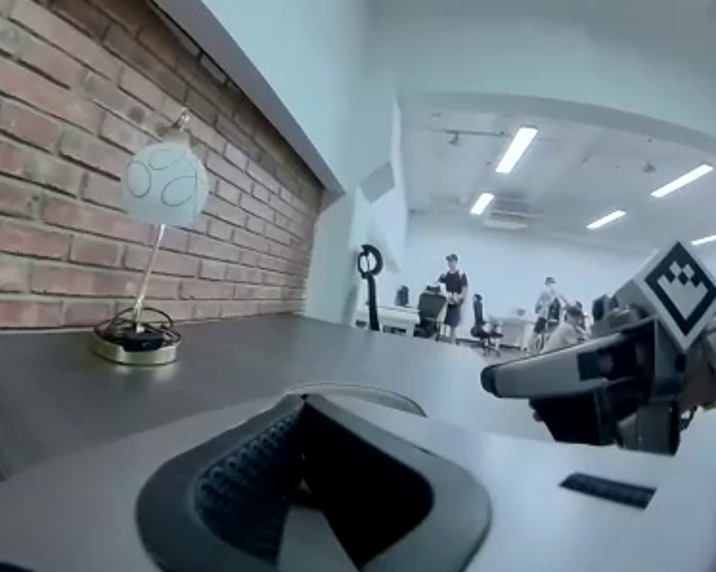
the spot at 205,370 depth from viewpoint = 0.420 m
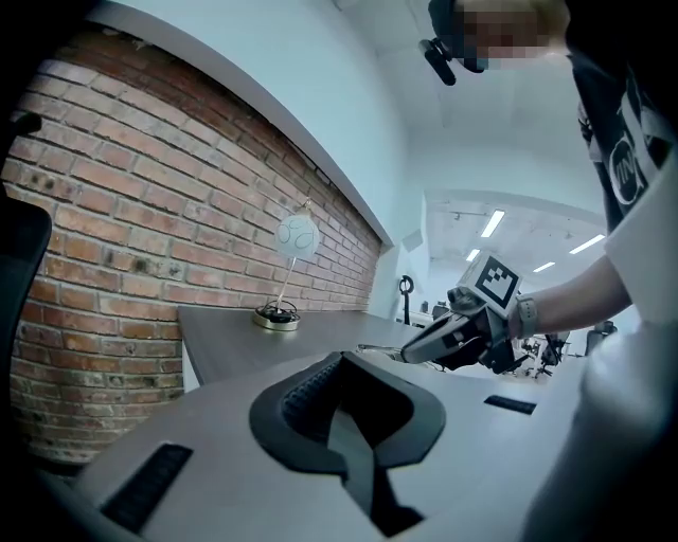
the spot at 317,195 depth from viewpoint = 0.754 m
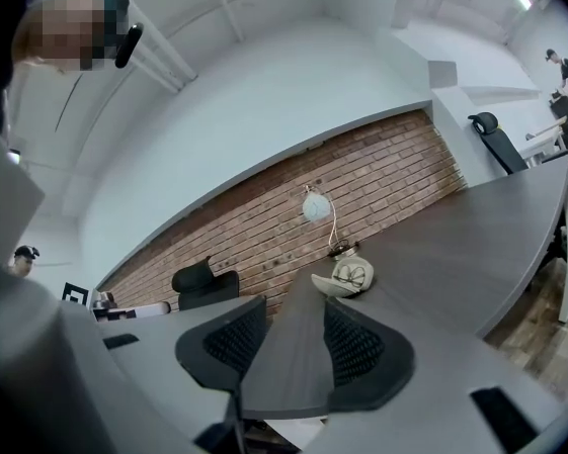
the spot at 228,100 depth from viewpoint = 0.956 m
